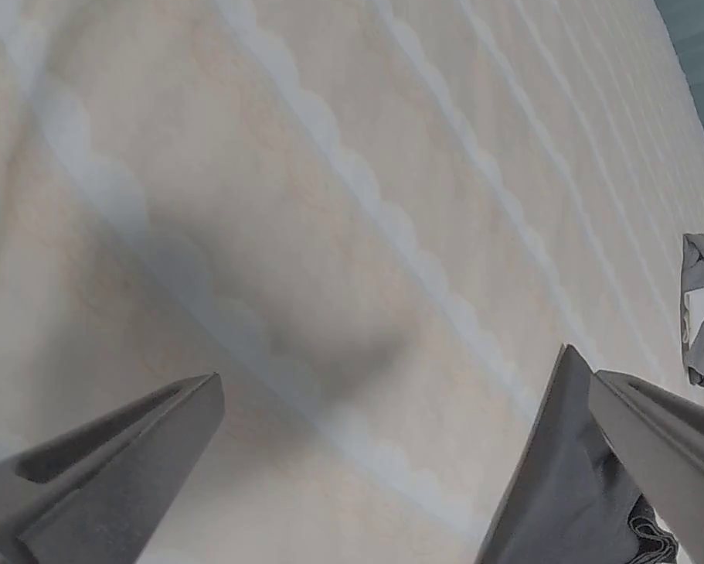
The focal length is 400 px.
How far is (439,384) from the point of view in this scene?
0.186 m

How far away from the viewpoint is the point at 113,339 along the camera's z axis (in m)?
0.109

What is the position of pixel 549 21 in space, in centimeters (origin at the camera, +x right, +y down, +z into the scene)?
(17.3, -22.4, 27.6)

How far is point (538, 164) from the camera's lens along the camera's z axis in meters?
0.245

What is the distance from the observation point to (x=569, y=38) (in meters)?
0.300

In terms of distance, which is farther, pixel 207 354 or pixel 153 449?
pixel 207 354

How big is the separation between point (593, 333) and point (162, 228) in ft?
1.001

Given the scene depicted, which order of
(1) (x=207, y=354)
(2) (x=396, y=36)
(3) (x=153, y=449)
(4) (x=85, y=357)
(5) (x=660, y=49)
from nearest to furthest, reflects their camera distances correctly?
(3) (x=153, y=449) → (4) (x=85, y=357) → (1) (x=207, y=354) → (2) (x=396, y=36) → (5) (x=660, y=49)

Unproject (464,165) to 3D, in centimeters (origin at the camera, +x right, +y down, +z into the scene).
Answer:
(5.9, -6.1, 20.0)

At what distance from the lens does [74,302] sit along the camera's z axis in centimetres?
10.3

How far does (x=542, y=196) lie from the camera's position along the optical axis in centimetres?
24.5

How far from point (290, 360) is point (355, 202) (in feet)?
0.218

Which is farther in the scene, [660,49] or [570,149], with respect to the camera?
[660,49]

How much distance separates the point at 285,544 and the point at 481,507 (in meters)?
0.115

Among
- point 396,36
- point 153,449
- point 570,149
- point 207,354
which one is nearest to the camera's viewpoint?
point 153,449

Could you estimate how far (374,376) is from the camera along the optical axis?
0.542 feet

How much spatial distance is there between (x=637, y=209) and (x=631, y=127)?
4.48 inches

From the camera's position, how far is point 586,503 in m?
0.240

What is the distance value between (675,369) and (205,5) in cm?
63.7

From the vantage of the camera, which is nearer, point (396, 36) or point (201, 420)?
point (201, 420)

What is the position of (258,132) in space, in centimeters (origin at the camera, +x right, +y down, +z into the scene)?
(-3.5, -5.2, 13.6)

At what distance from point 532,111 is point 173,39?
233 millimetres

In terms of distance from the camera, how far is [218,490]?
126 mm
